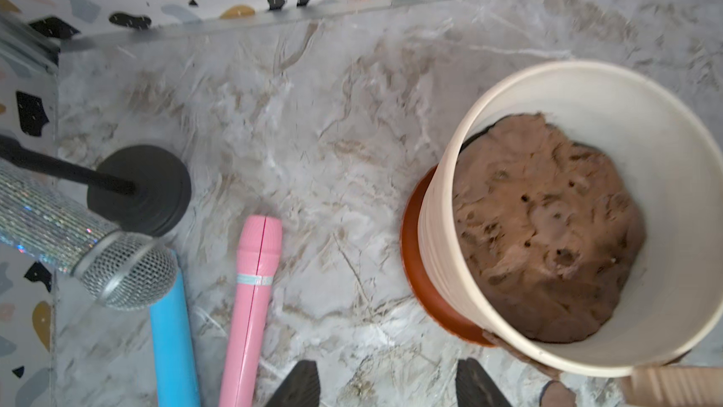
Query: distance from fingertips to the pink toy microphone at (259, 243), in millimetres? Use a full sentence.
Result: From the end effector fingertips to the pink toy microphone at (259, 243) it is 251 millimetres.
Query: Which vertical way does the arm shift, in its camera's picture, to aim straight at the cream ribbed ceramic pot at (610, 109)? Use a full sentence.
Result: In this camera frame, the fingers aim at the cream ribbed ceramic pot at (610, 109) once they move up.
Query: What is the distance that the fingertips are from the terracotta saucer at (439, 309), in millimetres? Use a full sentence.
Result: From the fingertips, the distance to the terracotta saucer at (439, 309) comes to 243 millimetres.
Query: Please find the distance between the glittery silver microphone at (121, 263) and the gripper's fingertips. In millimetres, please. Reply in plain English.
Result: Straight-line range from the fingertips to the glittery silver microphone at (121, 263): 201 millimetres.
Query: Is the cream ribbed ceramic pot at (610, 109) left or right of the gripper, and by how much, in millimetres? Use a full sentence.
Result: Laterally, the cream ribbed ceramic pot at (610, 109) lies away from the gripper tips by 178 millimetres to the right.
